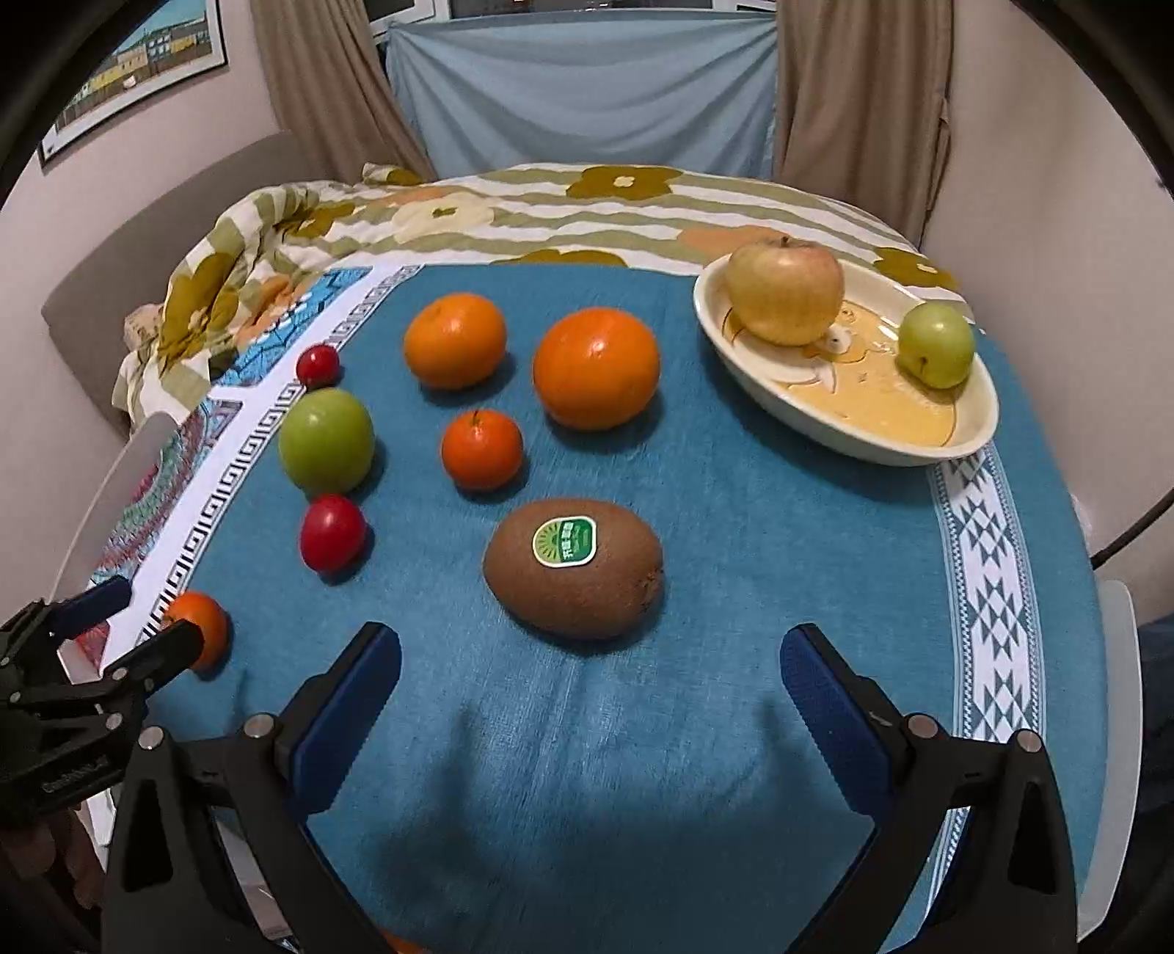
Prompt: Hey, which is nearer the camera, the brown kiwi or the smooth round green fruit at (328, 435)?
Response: The brown kiwi

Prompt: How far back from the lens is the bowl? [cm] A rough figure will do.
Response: 18cm

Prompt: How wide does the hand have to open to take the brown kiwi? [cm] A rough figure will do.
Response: 6cm

